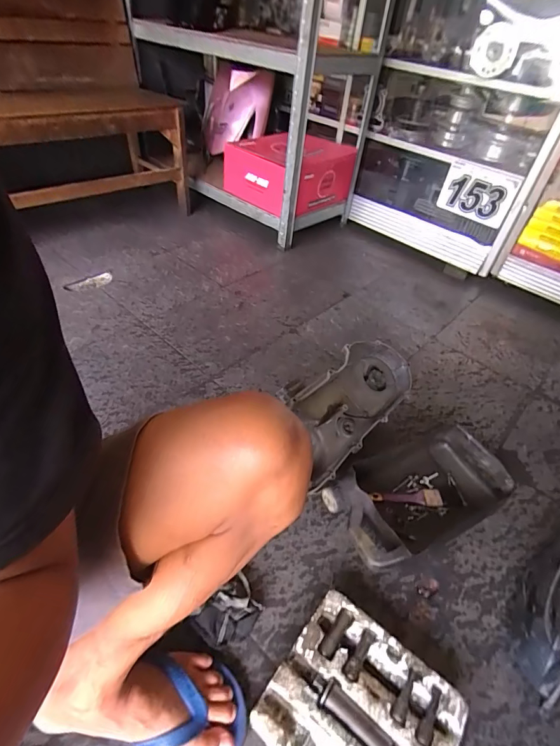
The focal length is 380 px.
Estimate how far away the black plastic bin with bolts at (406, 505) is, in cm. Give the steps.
Edge pixels: (349, 532), (500, 460)
Physical size ≈ 30.8 cm
Size in pixels = √((500 − 349)² + (532 − 460)²) = 167 px
Distance from the camera = focal length × physical size ÷ size in pixels = 380 × 30.8 ÷ 167 = 70.1 cm
